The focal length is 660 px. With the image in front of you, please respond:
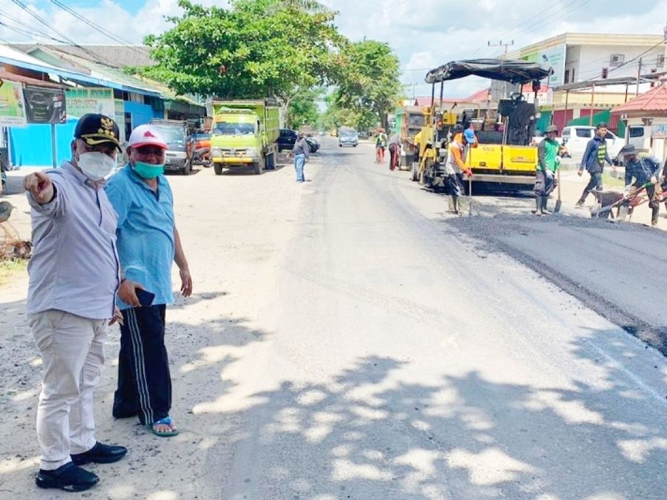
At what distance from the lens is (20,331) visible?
235 inches

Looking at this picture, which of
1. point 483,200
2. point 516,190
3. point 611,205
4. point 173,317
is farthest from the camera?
point 516,190

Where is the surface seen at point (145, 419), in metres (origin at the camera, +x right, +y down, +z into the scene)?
(-1.13, 1.02, 3.97)

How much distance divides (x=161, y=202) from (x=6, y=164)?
18.6 metres

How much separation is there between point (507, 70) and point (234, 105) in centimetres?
1397

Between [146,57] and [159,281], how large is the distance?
240 feet

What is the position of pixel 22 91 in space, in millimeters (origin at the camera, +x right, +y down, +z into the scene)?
(-7366, -3749, 15581)

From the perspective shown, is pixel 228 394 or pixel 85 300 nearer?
pixel 85 300

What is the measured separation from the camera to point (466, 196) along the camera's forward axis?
15.3m

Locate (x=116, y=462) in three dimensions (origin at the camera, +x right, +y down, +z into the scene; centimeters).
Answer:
(-120, 117, 364)

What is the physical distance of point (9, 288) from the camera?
7.57 meters

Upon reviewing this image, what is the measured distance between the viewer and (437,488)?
338 centimetres

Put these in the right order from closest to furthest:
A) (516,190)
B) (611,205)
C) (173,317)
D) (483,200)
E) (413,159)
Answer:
(173,317)
(611,205)
(483,200)
(516,190)
(413,159)

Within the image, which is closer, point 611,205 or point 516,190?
point 611,205

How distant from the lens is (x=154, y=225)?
3835 mm

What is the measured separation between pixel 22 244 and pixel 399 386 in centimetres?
653

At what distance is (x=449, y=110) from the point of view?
20073mm

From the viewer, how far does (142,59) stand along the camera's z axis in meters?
72.4

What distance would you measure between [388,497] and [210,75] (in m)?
28.5

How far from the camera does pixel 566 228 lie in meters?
11.2

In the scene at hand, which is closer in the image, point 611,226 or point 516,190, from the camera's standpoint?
point 611,226

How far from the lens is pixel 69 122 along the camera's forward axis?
25311 millimetres

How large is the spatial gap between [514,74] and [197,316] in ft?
45.3
